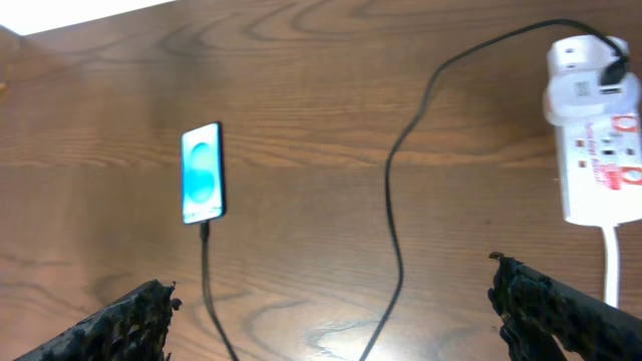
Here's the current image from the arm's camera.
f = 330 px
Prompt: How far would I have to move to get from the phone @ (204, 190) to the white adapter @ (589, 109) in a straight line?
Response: Roughly 0.487 m in a straight line.

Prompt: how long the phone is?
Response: I make the phone about 0.154 m.

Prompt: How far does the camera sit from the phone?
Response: Around 0.506 m.

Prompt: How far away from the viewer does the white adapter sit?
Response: Its depth is about 0.310 m.

